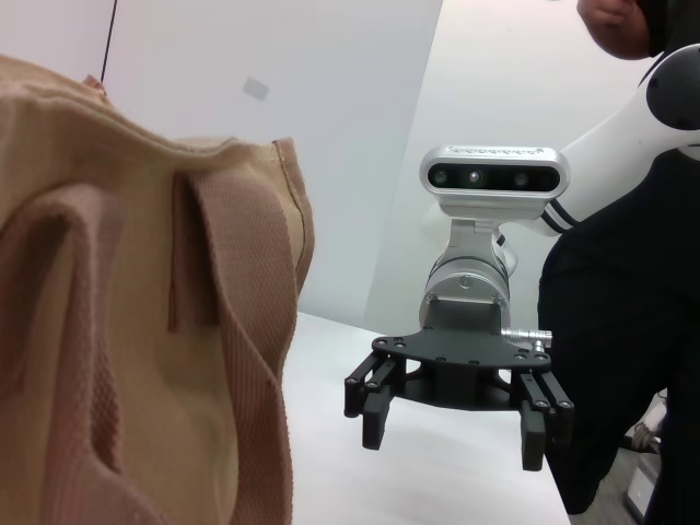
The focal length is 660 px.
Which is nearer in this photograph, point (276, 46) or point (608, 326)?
point (276, 46)

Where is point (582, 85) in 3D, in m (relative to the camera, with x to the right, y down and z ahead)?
(0.585, -0.439, 1.640)

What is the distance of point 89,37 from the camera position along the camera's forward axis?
29.65 inches

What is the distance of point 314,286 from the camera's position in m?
0.816

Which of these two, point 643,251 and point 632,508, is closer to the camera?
point 643,251

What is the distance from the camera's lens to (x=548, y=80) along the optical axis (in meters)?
1.634

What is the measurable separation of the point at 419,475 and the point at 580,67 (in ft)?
4.650

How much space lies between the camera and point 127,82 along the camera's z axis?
77.4 centimetres

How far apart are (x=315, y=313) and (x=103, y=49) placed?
0.395 meters

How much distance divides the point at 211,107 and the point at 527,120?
1080 millimetres

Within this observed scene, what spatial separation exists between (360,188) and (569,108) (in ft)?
3.458

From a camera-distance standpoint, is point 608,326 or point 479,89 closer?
point 608,326

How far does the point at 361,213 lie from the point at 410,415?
299 mm

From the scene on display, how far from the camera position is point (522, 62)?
1.622 meters

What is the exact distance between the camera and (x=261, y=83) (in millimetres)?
771

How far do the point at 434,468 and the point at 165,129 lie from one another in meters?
0.505

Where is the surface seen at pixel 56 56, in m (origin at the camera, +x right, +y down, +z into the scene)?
(-0.303, -0.222, 0.712)

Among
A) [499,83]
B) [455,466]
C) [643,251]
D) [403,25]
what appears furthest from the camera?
[499,83]

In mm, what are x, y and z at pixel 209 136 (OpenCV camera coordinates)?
(-156, -152, 784)

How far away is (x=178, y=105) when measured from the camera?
2.551 ft

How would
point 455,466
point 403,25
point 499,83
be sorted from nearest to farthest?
1. point 455,466
2. point 403,25
3. point 499,83

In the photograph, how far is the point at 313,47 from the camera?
0.763 metres

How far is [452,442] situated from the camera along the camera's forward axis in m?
0.536
